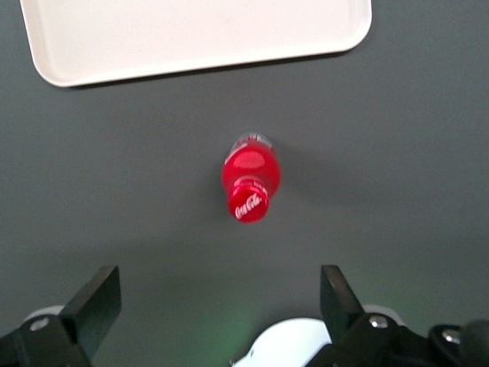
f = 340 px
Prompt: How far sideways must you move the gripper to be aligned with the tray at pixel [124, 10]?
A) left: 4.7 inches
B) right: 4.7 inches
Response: A)

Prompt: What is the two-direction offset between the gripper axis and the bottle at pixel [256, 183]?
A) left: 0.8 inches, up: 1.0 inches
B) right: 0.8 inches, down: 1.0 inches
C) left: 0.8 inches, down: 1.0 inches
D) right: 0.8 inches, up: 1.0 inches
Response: D)

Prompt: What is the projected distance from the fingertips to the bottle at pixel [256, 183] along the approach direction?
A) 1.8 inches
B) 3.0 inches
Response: B)

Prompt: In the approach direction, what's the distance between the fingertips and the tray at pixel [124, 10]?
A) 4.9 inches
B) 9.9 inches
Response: B)

